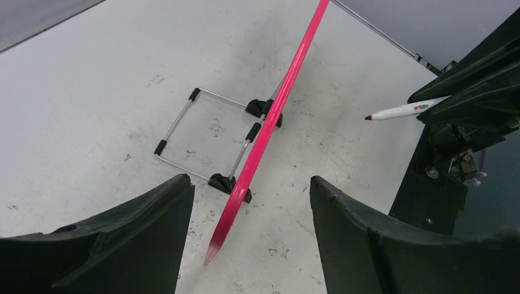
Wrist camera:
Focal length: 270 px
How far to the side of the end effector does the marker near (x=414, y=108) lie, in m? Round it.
0.13 right

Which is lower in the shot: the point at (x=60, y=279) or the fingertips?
the point at (x=60, y=279)

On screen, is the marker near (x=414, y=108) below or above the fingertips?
above

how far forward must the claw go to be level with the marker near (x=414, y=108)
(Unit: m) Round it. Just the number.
0.08

